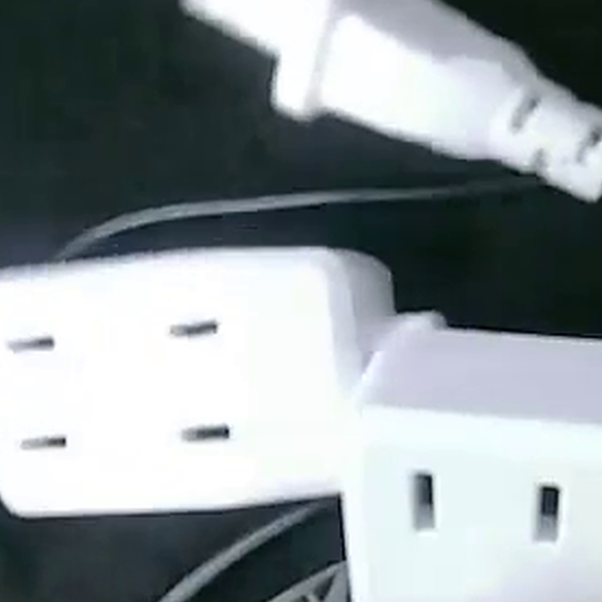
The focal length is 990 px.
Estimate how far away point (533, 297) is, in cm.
12.1
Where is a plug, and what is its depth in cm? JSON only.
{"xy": [371, 53], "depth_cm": 10.6}
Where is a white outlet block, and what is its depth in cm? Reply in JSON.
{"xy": [169, 380], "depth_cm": 11.3}
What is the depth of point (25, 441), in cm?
11.9
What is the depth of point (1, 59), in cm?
13.1
